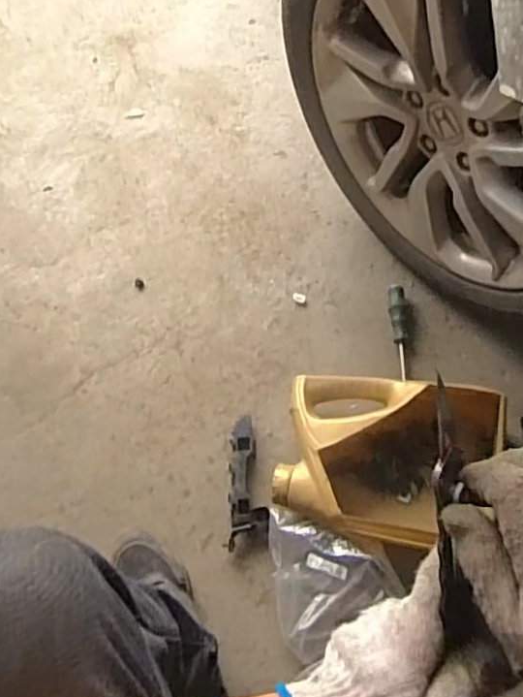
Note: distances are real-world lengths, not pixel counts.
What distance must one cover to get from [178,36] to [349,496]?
1068 mm

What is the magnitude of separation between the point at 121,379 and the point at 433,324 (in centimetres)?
50.0

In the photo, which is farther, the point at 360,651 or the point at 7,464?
the point at 7,464

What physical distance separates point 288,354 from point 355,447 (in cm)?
18.7

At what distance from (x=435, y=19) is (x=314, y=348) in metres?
0.517

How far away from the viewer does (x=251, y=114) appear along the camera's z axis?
1.240m

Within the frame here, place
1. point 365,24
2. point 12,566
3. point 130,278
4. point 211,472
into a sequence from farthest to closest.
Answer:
1. point 130,278
2. point 211,472
3. point 365,24
4. point 12,566

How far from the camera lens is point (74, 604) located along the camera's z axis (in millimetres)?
421

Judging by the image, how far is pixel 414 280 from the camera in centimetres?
103.5

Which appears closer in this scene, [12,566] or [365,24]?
[12,566]

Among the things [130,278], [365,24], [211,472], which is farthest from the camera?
[130,278]

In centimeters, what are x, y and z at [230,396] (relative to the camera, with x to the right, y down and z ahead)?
(-4.6, 7.1, 98.3)

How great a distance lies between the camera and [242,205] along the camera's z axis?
3.758ft

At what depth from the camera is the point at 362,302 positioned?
104.0 cm

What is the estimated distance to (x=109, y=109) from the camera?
128.2 cm

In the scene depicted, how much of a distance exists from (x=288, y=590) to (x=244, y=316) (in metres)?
0.416

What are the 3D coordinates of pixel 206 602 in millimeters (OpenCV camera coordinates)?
(-71, 329, 875)

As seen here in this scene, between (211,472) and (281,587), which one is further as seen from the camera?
(211,472)

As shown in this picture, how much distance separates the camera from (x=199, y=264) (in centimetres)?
109.7

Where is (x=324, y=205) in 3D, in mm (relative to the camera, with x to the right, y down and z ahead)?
(115, -260, 1125)

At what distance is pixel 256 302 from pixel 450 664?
2.396 ft

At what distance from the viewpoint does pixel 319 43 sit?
2.813 ft

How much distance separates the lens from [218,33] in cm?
136.1
